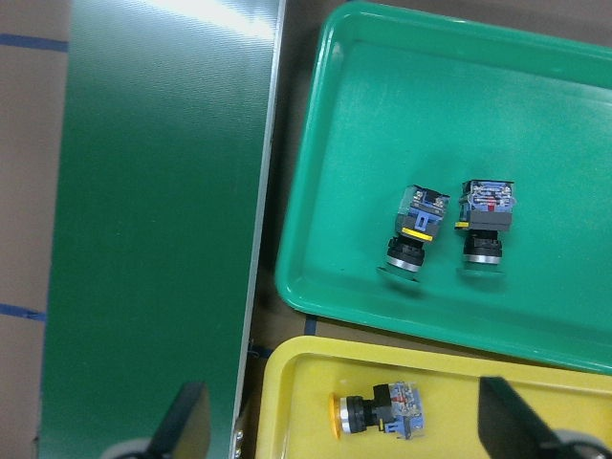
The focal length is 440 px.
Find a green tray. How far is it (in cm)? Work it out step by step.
Position in the image: (436, 102)
Edge pixels: (440, 339), (500, 27)
Span in the image = √((500 - 440)² + (339 - 27)²) = 318 px
Physical span ≈ 25.2 cm
Depth = focal length · physical span / span in the image = 440 · 25.2 / 318 = 34.9 cm
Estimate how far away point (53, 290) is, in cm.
33.0
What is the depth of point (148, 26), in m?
0.32
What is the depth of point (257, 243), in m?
0.33
